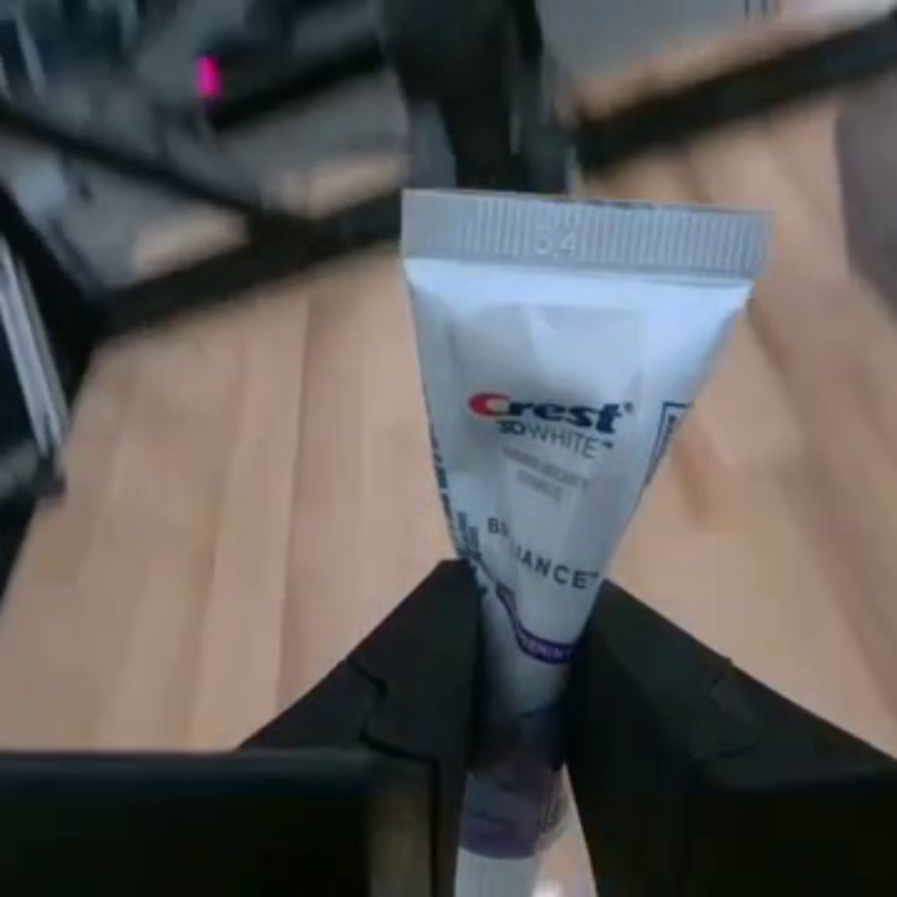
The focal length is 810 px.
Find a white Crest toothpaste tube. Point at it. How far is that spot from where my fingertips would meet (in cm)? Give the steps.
Where the fingertips would meet: at (526, 590), depth ≈ 10.9 cm
White Crest toothpaste tube: at (581, 295), depth ≈ 8.1 cm
Ahead = object depth − fingertip depth = 8.1 − 10.9 = -2.8 cm
Right of the fingertips ≈ 0.3 cm
Down from the fingertips ≈ -3.4 cm
Straight-line distance = √(ahead² + right² + down²) = √((-2.8)² + 0.3² + (-3.4)²) = 4.4 cm
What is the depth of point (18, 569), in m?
0.512
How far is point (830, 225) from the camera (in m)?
0.478
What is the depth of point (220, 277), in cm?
65.9
